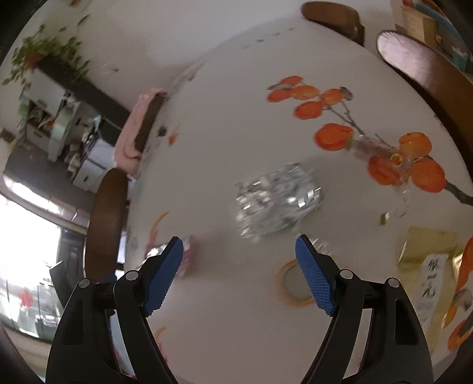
> Before I go further, how long is the foil sheet at (273, 201)?
0.13 metres
> Find the real distance, not the image one, between the foil sheet at (273, 201) and the pink cloth at (127, 157).
0.61 metres
